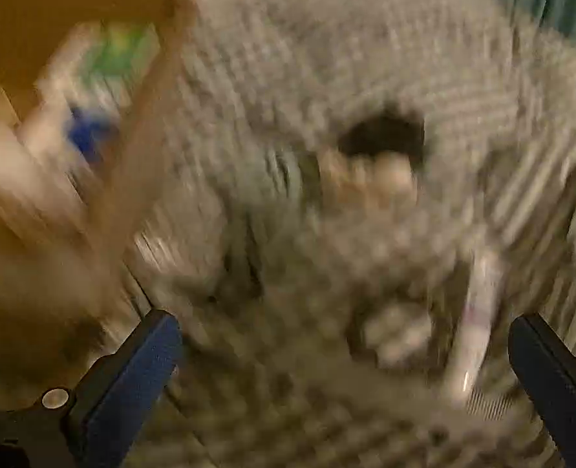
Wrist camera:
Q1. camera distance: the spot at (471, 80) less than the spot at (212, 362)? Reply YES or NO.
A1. NO

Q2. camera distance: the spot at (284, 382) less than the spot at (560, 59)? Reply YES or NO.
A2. YES

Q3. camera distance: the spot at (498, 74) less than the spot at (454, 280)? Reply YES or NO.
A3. NO

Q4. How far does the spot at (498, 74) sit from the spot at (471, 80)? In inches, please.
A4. Around 1.7 inches, point to point.

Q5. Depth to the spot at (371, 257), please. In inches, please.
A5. Estimated at 11.5 inches.

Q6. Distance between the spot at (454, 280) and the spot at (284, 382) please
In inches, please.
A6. It comes to 5.6 inches.

